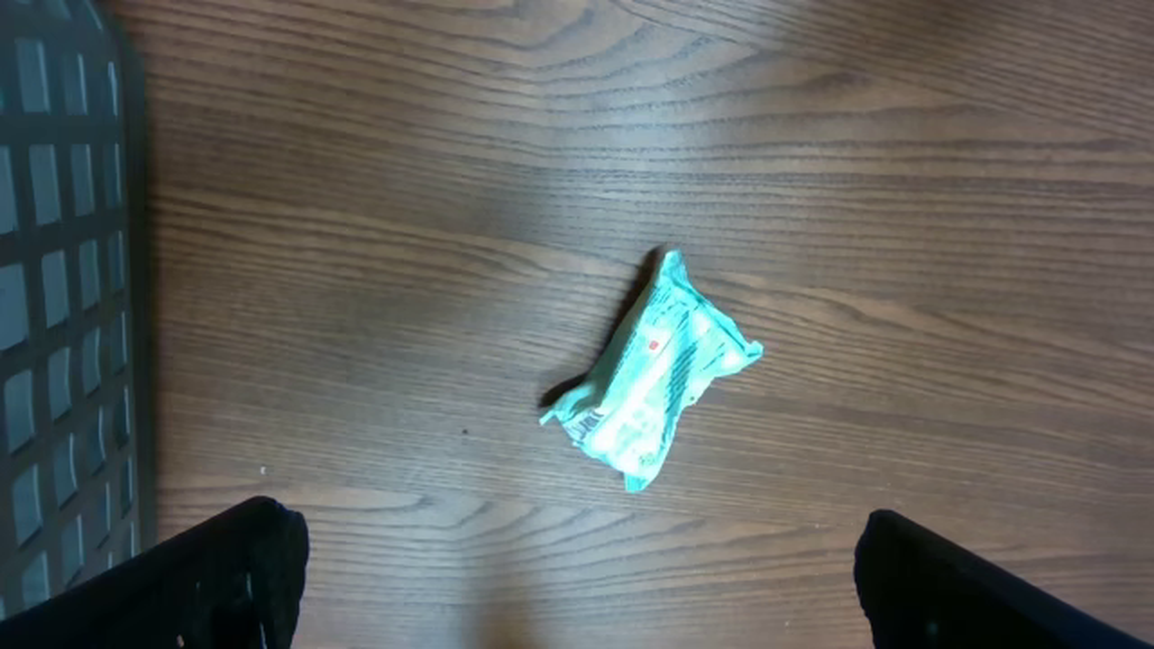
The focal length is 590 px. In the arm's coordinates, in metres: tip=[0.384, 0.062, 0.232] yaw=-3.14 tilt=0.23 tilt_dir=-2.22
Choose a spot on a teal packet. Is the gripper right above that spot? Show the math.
Teal packet: pixel (678, 345)
Spot straight below the gripper: (515, 271)
Offset right in the picture ≈ 0.085 m
Offset up in the picture ≈ -0.035 m
Picture right, in the arm's axes = (cos(yaw), sin(yaw)) = (cos(-3.14), sin(-3.14)) = (-1.000, -0.002)
Picture up, in the arm's axes = (-sin(yaw), cos(yaw)) = (0.002, -1.000)
Move = offset right · picture right + offset up · picture up = 0.085 · (-1.000, -0.002) + (-0.035) · (0.002, -1.000) = (-0.085, 0.035) m
New position = tip + move = (0.384, 0.062) + (-0.085, 0.035) = (0.299, 0.097) m
Length of the move = √((-0.085)² + 0.035²) = 0.092 m
Lined up (within 0.02 m)? 0.092 ≥ 0.02, so no
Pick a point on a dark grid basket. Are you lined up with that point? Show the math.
Dark grid basket: pixel (78, 520)
Spot straight below the gripper: (515, 271)
Offset right in the picture ≈ -0.182 m
Offset up in the picture ≈ -0.084 m
Picture right, in the arm's axes = (cos(yaw), sin(yaw)) = (cos(-3.14), sin(-3.14)) = (-1.000, -0.002)
Picture up, in the arm's axes = (-sin(yaw), cos(yaw)) = (0.002, -1.000)
Move = offset right · picture right + offset up · picture up = -0.182 · (-1.000, -0.002) + (-0.084) · (0.002, -1.000) = (0.182, 0.084) m
New position = tip + move = (0.384, 0.062) + (0.182, 0.084) = (0.566, 0.146) m
Length of the move = √(0.182² + 0.084²) = 0.200 m
Lined up (within 0.02 m)? 0.200 ≥ 0.02, so no
